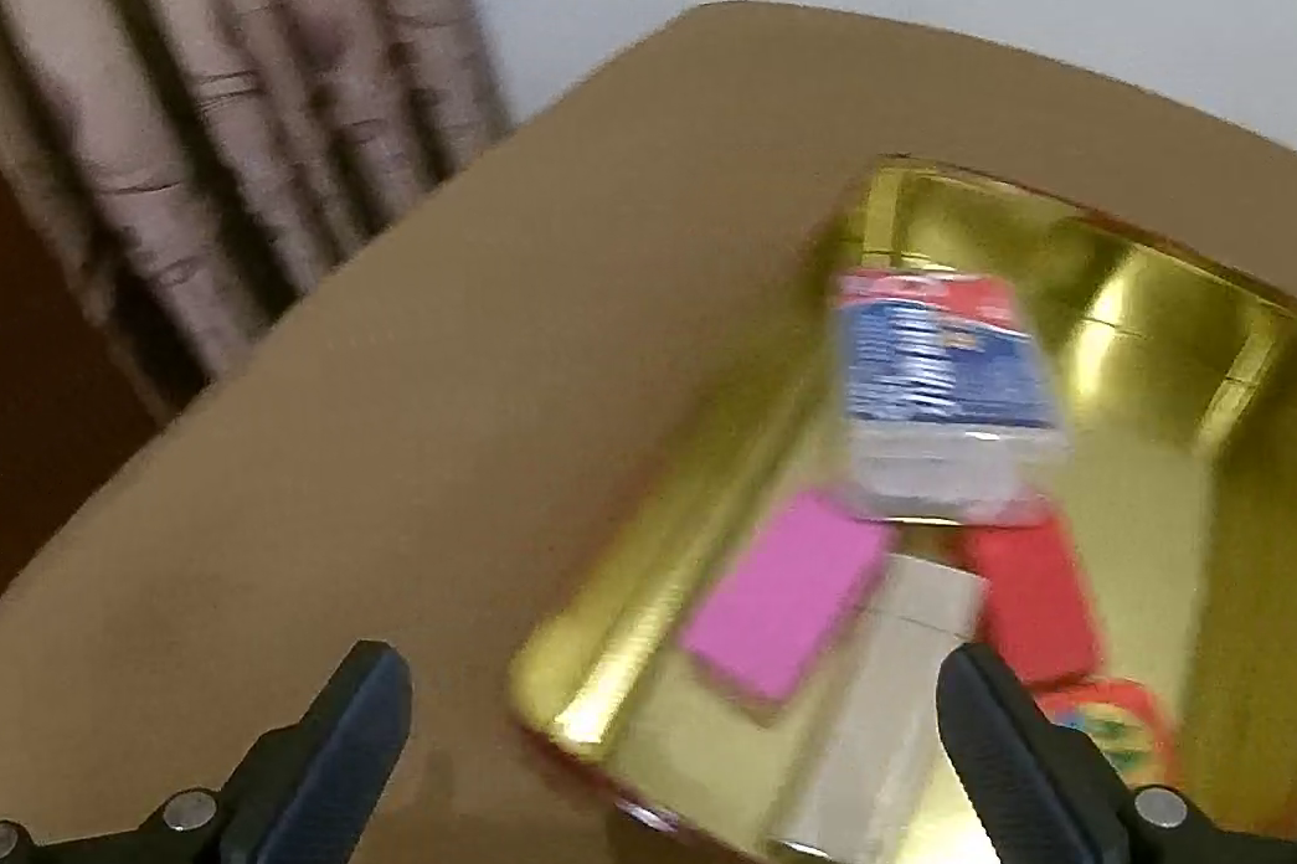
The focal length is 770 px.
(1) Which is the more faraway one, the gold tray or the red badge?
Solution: The gold tray is deeper.
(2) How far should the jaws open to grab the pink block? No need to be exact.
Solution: Around 3 centimeters across.
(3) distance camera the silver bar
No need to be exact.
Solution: It's about 16 centimeters away.
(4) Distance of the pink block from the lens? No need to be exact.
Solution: 19 centimeters or so.
